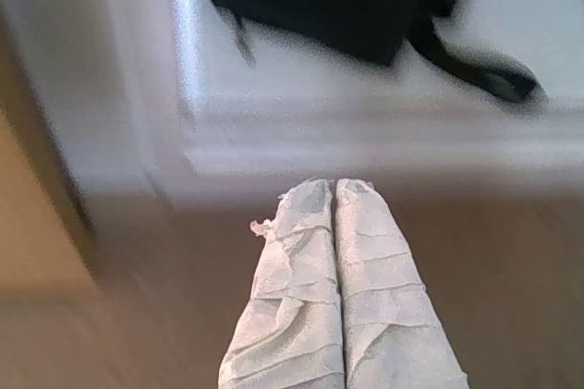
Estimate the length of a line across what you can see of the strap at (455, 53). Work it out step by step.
True span: about 18.8 cm
Endpoints: (411, 30), (531, 94)
Span in the image = sqrt((531 - 411)^2 + (94 - 30)^2) = 136 px
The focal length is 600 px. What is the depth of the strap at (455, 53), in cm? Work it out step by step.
Distance from the camera = focal length * true span / span in the image = 600 * 18.8 / 136 = 82.9 cm
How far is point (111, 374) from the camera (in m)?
0.719
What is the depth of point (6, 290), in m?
0.714
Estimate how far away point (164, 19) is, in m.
0.528
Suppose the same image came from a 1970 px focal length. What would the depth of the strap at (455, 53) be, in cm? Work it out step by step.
Distance from the camera = focal length * true span / span in the image = 1970 * 18.8 / 136 = 272.3 cm
